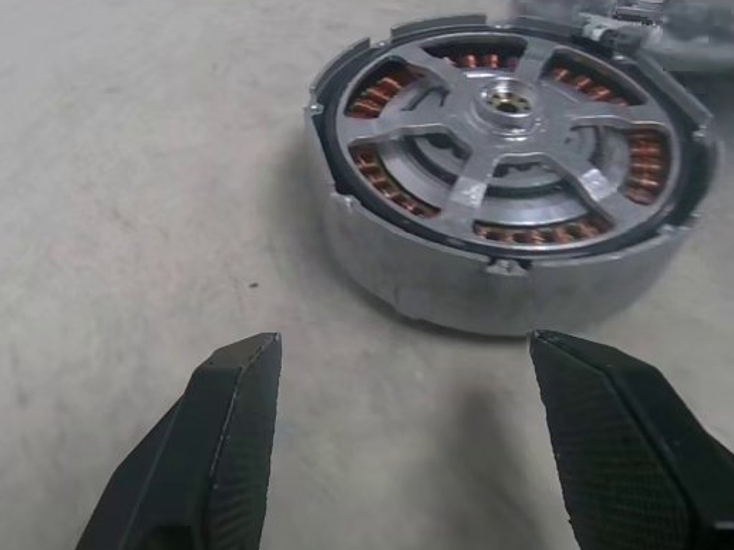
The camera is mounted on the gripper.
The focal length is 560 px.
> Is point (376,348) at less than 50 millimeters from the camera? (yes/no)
No
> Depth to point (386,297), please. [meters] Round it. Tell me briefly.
The distance from the camera to point (386,297) is 0.11 meters.
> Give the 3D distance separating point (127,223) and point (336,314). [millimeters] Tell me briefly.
Between point (127,223) and point (336,314), the distance is 55 millimeters.
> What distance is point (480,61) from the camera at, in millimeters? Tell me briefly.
Relative to the camera, point (480,61) sits at a depth of 131 millimeters.
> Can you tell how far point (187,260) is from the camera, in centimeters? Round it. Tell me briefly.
The camera is separated from point (187,260) by 12 centimeters.
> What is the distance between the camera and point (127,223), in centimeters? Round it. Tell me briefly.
The range from the camera to point (127,223) is 13 centimeters.
